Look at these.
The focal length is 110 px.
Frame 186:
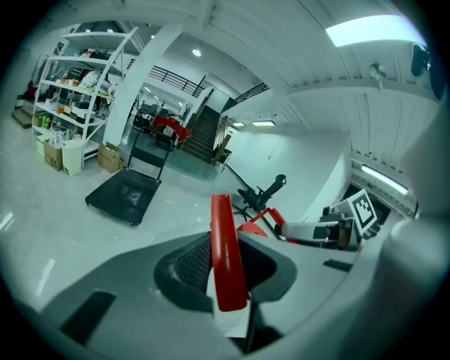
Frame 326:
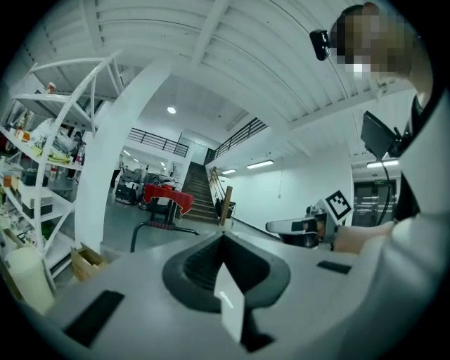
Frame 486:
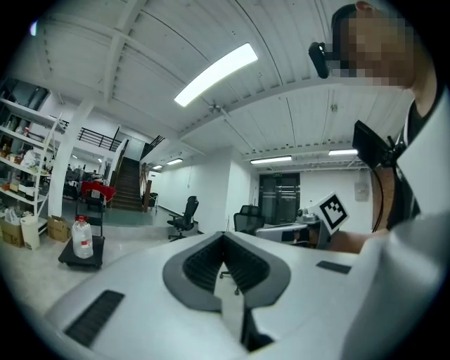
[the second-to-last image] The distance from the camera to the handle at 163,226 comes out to 66 cm.
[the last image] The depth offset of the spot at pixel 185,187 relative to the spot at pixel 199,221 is 88 cm.
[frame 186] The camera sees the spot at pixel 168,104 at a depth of 648 cm.
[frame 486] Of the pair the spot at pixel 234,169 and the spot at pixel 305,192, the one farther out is the spot at pixel 305,192.
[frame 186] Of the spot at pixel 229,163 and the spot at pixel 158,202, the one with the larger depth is the spot at pixel 229,163.
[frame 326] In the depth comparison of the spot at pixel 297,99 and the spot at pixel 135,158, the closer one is the spot at pixel 297,99.
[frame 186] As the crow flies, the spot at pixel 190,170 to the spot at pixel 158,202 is 114 cm.
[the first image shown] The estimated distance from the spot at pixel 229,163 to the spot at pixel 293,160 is 343 cm.
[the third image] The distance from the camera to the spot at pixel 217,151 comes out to 350 cm.
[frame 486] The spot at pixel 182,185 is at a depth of 433 cm.
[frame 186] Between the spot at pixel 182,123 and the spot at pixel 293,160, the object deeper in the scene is the spot at pixel 182,123.
